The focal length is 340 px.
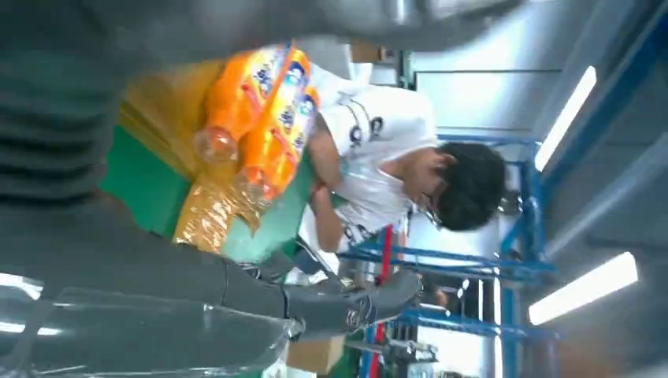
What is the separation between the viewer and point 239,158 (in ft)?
1.996

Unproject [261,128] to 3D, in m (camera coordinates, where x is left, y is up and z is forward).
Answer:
(0.126, 0.109, 0.589)

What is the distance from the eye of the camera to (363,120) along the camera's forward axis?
903 mm

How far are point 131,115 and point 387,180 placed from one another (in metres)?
0.766

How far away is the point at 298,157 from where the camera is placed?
0.721 metres

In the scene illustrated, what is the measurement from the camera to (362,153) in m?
1.042

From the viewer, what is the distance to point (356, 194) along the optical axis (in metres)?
1.090

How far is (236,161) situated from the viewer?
0.603 m

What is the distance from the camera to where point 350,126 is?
0.896m

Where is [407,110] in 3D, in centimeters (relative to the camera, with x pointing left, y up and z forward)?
(-20.1, 22.1, 92.9)

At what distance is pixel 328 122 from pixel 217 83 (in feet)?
1.379

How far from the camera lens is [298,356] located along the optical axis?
94.0cm

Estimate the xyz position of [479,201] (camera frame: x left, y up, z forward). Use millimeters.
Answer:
(-344, -23, 803)

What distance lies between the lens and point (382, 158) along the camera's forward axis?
3.361 feet
